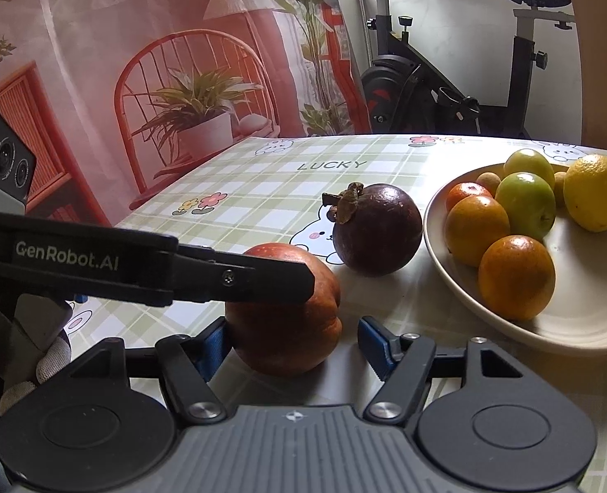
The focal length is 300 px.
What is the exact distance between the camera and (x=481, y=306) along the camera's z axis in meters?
0.12

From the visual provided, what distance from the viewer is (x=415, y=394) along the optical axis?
0.209 ft

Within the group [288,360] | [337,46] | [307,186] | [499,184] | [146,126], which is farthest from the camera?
[337,46]

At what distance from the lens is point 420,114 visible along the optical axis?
3.433ft

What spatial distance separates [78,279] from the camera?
2.63 inches

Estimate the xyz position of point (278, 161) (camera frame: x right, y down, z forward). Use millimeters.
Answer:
(-38, -129, 456)

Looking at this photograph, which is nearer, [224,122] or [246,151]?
[246,151]

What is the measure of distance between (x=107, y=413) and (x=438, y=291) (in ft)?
0.59

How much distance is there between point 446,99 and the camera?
72.4 centimetres

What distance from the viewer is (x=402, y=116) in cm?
111.9

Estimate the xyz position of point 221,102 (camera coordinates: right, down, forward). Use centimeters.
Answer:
(-20.4, -36.1, 69.3)

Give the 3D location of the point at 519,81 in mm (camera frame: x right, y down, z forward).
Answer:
(632, -477, 634)

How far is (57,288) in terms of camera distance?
0.214 ft

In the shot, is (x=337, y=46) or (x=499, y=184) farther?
(x=337, y=46)

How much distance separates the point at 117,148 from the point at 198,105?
8.71 inches

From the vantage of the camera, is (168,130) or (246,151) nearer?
(246,151)

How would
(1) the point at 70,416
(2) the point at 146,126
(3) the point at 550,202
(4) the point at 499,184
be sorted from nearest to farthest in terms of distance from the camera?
(1) the point at 70,416
(3) the point at 550,202
(4) the point at 499,184
(2) the point at 146,126

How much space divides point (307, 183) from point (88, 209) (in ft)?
1.76

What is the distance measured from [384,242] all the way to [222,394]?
0.13 meters

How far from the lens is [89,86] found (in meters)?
0.49

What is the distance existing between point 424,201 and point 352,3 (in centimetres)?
146.7

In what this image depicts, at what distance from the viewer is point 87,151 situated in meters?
0.54

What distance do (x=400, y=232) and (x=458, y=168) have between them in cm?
18.5
